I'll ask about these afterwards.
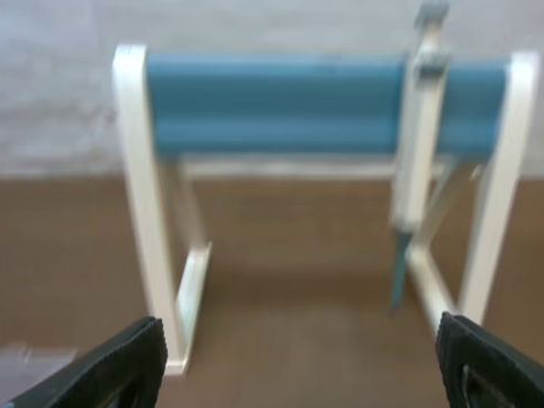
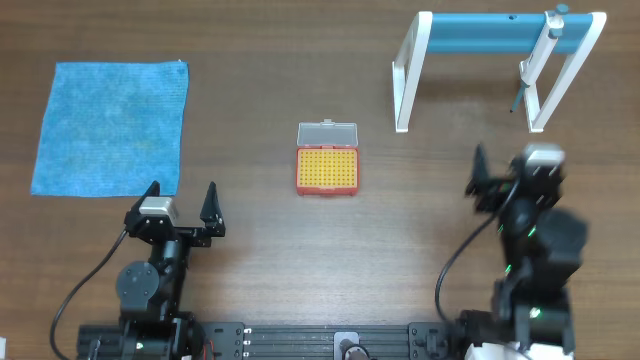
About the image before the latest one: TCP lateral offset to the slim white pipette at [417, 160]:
3.1 inches to the right
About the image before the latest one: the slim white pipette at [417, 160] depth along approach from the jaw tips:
7.0 inches
